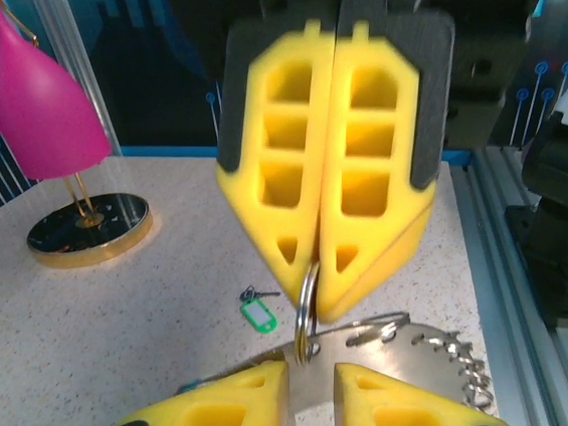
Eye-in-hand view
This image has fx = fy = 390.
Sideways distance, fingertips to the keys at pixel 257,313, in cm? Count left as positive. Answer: 5.3
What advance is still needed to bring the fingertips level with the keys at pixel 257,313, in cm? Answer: 24.5
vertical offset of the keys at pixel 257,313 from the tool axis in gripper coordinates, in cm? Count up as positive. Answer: -16.9
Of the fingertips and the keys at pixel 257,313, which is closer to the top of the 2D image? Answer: the keys at pixel 257,313
